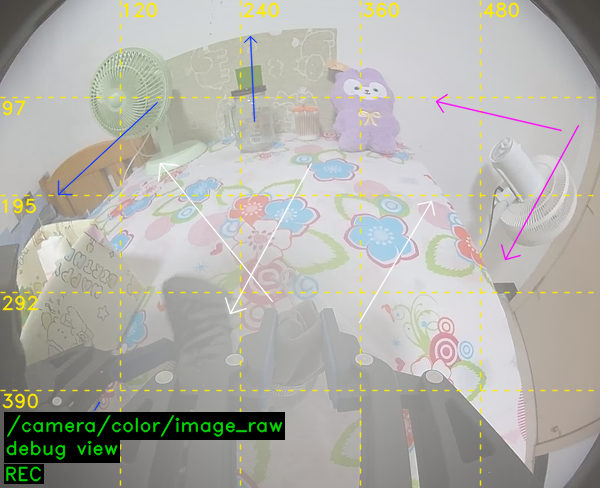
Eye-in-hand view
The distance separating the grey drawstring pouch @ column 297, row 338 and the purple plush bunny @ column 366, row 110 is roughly 0.433 meters.
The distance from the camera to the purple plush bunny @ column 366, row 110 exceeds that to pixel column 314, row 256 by 0.142 meters.
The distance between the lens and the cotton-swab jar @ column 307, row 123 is 0.442 meters.
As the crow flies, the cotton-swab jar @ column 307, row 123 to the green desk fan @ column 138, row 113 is 0.359 meters.
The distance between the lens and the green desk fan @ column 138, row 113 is 0.306 meters.
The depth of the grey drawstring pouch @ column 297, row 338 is 0.106 meters.
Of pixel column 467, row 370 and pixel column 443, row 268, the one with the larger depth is pixel column 443, row 268.
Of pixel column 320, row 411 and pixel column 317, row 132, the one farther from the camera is pixel column 317, row 132.
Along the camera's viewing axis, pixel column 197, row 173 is 0.403 meters out.
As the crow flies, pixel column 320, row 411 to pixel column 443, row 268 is 0.175 meters.
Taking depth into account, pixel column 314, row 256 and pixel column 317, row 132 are 0.375 meters apart.
